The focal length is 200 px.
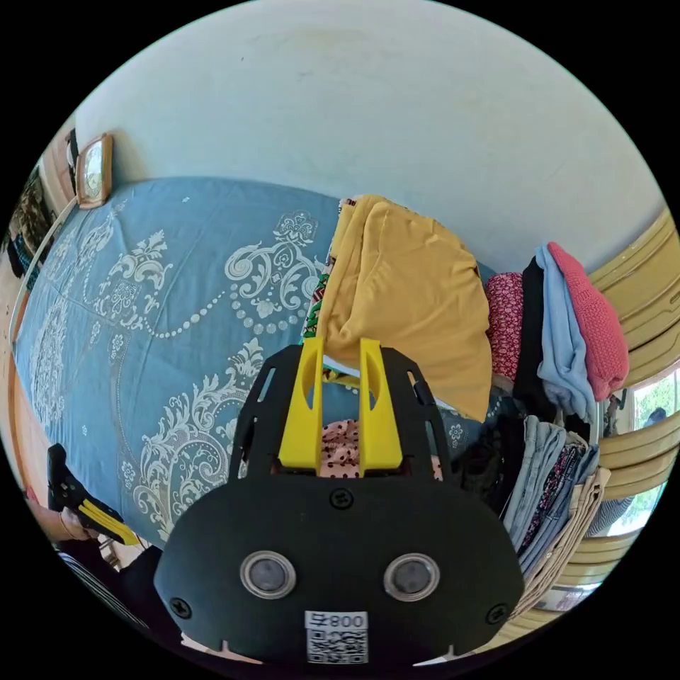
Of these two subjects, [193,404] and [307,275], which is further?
[307,275]

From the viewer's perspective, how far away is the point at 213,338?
364mm

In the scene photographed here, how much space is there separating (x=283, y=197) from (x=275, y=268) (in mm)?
299

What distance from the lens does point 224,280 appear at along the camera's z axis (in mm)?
404

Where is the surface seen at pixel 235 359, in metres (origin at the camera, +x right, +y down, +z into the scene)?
(-0.211, 0.026, 0.364)

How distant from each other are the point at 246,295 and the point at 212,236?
9.20 inches

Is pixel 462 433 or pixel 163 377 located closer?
pixel 163 377

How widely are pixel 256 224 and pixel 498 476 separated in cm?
89.4

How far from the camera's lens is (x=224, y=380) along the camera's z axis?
34.7 cm

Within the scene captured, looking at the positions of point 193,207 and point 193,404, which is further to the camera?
point 193,207

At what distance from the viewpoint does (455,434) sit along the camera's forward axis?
1.390 feet

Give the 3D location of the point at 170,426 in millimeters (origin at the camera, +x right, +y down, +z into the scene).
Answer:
(-344, 161, 291)

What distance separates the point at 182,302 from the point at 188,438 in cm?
30.0

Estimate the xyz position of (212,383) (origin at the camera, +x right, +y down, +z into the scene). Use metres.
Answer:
(-0.254, 0.073, 0.339)

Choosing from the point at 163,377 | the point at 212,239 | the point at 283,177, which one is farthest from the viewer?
the point at 283,177

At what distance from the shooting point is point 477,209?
0.509 meters

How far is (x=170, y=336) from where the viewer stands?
1.116 ft

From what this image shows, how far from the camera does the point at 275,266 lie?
1.453 feet

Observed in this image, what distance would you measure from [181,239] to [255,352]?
41.9cm

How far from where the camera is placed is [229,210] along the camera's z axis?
461mm

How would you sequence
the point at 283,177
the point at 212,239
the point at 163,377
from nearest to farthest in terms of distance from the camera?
the point at 163,377, the point at 212,239, the point at 283,177

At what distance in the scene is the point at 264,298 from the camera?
16.31 inches

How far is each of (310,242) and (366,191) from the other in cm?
31.3
